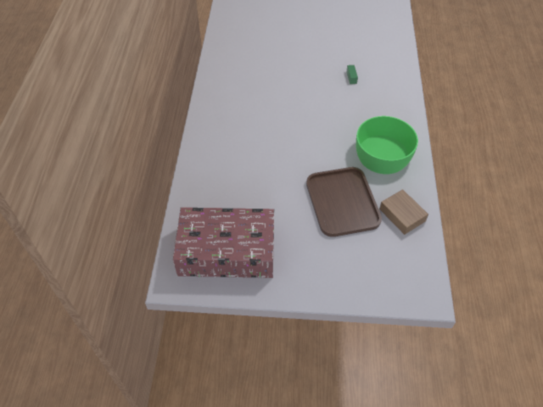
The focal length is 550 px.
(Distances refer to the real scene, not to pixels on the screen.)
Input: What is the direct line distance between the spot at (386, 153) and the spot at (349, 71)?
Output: 268 mm.
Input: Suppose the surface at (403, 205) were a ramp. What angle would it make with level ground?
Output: 0°.
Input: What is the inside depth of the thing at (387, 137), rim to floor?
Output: 53 mm.
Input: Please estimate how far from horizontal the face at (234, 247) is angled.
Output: 0°.
